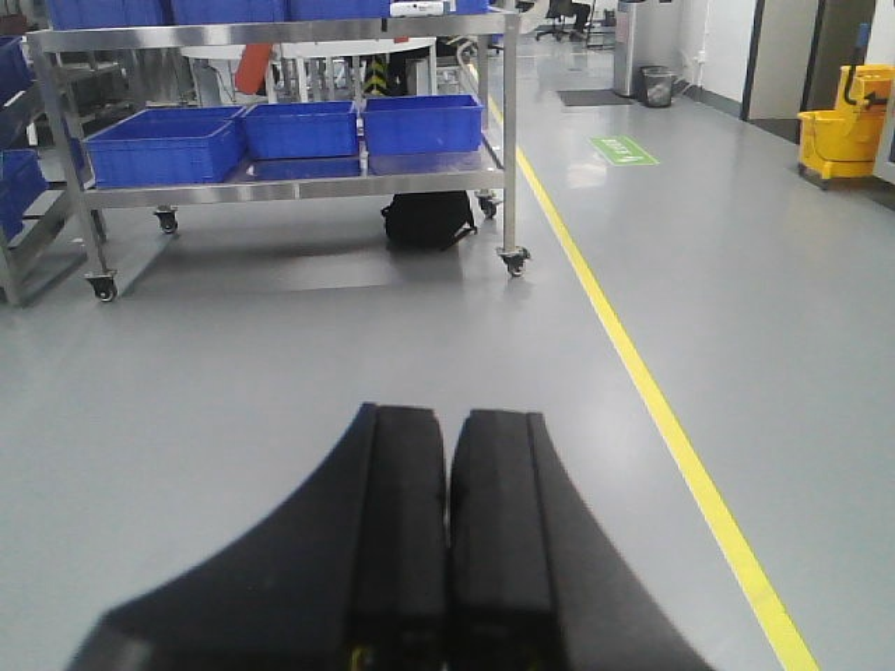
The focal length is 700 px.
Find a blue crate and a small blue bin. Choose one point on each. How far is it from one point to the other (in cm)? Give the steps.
Blue crate: pixel (417, 125), depth ~ 258.5 cm
Small blue bin: pixel (23, 182), depth ~ 262.4 cm
Offset across the image ~ 147.8 cm
Depth offset = 262.4 - 258.5 = 3.9 cm
Total distance = sqrt(offset across the image**2 + depth offset**2) = sqrt(147.8**2 + 3.9**2) = 147.9 cm
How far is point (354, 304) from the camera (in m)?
2.31
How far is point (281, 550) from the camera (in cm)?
8.0
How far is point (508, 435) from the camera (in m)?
0.11
